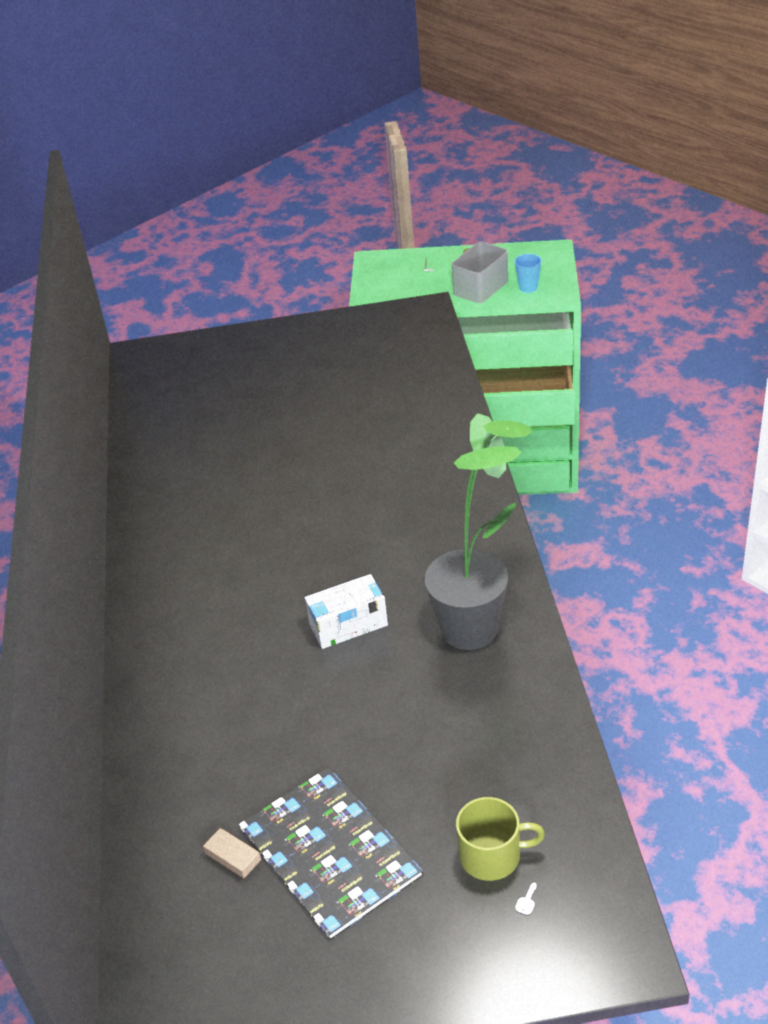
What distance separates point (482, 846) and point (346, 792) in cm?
23.1

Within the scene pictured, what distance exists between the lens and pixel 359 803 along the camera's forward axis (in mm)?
2067

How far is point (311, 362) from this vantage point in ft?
9.776

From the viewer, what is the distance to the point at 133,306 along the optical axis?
177.30 inches

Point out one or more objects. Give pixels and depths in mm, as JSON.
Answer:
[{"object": "box", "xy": [346, 611], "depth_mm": 2297}]

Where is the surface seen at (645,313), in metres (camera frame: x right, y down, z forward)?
(0.823, -0.625, 4.217)

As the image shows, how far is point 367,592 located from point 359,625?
6.0 cm

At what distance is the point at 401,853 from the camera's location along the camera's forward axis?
1.993m

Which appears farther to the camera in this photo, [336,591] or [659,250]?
[659,250]

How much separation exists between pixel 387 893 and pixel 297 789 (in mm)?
239

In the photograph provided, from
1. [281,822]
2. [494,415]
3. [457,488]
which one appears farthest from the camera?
[494,415]

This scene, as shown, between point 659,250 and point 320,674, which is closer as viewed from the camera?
point 320,674

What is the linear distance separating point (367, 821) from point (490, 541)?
0.657 meters

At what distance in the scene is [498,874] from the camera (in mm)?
1950

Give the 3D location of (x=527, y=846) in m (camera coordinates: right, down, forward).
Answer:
(0.211, 0.492, 1.972)

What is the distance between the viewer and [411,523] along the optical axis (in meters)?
2.553

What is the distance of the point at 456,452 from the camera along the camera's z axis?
2.701 meters

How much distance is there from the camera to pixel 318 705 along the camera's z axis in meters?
2.235
